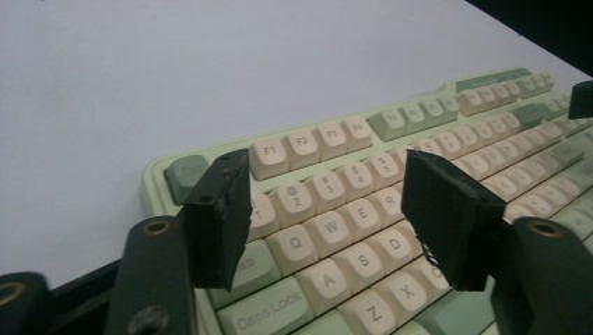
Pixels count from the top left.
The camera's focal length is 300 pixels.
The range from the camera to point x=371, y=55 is 319 millimetres.
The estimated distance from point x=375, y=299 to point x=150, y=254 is 91 millimetres.
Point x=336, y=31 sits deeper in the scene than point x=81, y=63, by 120 millimetres.
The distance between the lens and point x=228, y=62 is 255 millimetres.
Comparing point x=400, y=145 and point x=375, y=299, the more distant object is point x=400, y=145.
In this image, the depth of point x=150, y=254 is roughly 59 millimetres.
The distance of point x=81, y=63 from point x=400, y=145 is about 226 millimetres.
